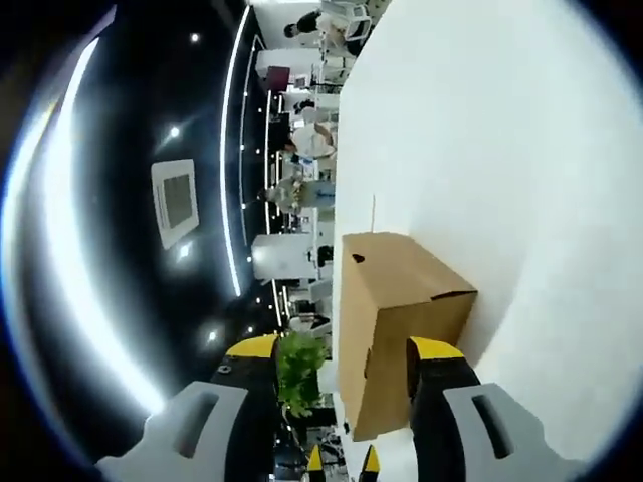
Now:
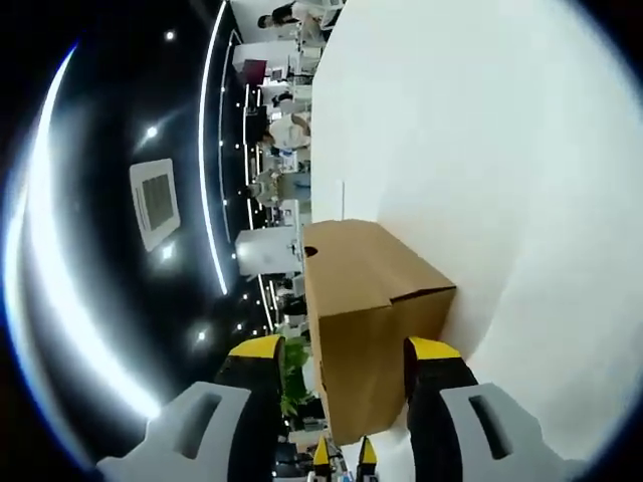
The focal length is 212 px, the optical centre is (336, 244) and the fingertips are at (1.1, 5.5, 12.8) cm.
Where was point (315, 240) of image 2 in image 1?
[360, 249]
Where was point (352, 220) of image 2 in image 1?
[387, 233]
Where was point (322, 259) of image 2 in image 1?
[368, 266]
